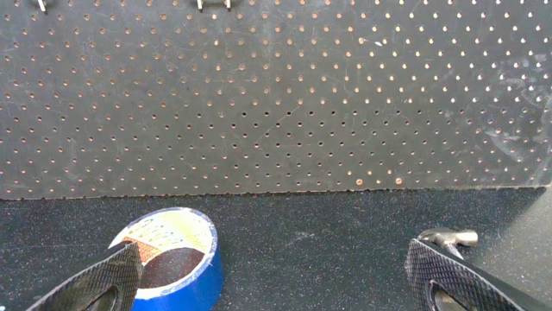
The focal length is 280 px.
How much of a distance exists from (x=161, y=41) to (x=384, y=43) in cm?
23.5

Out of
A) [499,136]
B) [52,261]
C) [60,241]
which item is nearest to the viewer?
[52,261]

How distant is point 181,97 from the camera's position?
316 millimetres

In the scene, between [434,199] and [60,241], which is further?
[434,199]

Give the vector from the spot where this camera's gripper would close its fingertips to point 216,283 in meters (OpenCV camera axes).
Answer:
(-0.049, 0.076, 0.139)

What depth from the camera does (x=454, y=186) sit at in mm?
369

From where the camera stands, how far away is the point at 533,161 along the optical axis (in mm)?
360

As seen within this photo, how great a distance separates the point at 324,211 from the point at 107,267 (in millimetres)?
282

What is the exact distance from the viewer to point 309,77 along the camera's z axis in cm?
31.0

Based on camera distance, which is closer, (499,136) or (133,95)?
(133,95)

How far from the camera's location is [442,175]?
1.189 feet

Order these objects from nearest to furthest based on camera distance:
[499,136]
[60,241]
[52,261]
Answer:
[52,261] → [60,241] → [499,136]

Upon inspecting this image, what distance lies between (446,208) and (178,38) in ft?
1.19

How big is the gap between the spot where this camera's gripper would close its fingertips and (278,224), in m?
0.22

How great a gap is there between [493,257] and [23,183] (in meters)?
0.54

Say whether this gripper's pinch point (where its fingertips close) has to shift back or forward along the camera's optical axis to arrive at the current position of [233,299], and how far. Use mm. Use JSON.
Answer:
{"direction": "forward", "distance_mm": 142}

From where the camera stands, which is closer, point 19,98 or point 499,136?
point 19,98

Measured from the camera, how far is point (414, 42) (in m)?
0.30

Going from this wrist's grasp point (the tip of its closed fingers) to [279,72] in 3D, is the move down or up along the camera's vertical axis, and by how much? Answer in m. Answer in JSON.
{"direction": "up", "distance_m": 0.123}

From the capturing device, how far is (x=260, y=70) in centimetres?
30.6

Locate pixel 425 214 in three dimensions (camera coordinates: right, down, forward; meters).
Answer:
(0.178, 0.066, 0.330)

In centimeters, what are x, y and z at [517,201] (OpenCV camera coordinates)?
(30.3, 5.4, 35.0)

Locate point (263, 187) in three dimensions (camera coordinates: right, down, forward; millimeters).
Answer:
(-14, 38, 361)

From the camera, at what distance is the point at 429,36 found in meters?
0.30

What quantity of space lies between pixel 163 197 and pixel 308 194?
18.6 cm

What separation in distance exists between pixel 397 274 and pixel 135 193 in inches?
12.38

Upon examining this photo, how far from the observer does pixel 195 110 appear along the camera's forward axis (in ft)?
1.06
